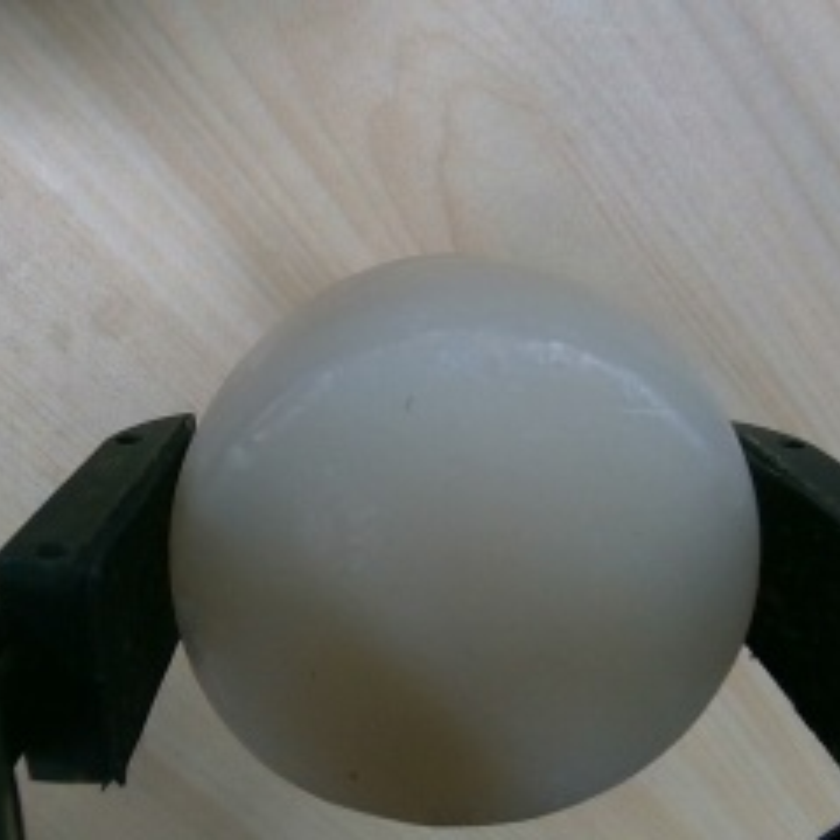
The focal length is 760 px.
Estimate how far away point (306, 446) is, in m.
0.074
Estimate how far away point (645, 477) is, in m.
0.075
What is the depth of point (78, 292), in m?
0.147
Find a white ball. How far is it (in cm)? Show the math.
Pixel: (463, 509)
Edges: (188, 465), (742, 628)
Size in the image = √((742 − 188)² + (628 − 465)²) = 577 px
Actual size ≈ 6.2 cm
Distance = focal length × actual size / size in the image = 760 × 6.2 / 577 = 8.2 cm
